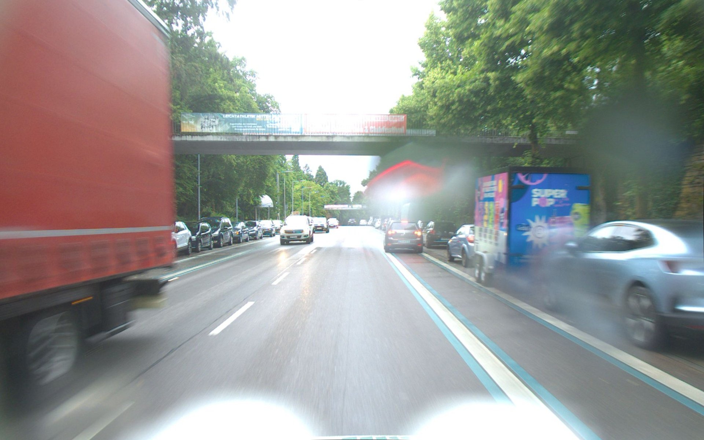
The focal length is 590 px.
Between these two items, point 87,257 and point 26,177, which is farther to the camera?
point 87,257

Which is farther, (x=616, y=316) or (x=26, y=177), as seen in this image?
(x=616, y=316)

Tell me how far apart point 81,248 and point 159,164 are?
236cm

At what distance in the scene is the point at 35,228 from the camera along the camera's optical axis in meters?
4.57

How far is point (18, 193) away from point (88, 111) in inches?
57.1

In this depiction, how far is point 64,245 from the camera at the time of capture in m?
4.97

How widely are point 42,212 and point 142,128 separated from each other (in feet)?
8.27

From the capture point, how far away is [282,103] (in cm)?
5085

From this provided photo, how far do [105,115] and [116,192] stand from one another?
756mm

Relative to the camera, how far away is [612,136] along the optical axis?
27151mm

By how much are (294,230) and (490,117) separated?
51.4ft

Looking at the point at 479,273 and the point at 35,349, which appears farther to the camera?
the point at 479,273

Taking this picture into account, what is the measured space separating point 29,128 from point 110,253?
1.71 m

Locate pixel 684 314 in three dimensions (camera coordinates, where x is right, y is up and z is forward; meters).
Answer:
(3.67, -1.05, 6.65)

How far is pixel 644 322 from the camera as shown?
7361 mm

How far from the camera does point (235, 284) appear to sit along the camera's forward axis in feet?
45.3

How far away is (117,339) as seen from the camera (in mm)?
6309

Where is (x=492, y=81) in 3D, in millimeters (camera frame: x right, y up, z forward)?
(5106, 4865, 22477)

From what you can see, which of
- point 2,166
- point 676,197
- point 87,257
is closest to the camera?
point 2,166

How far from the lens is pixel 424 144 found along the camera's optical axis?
2923 centimetres

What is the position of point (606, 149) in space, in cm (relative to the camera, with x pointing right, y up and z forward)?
(1203, 307, 2860)

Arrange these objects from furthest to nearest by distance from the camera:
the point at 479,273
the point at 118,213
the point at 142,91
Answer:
the point at 479,273, the point at 142,91, the point at 118,213

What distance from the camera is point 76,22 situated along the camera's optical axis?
5394 mm
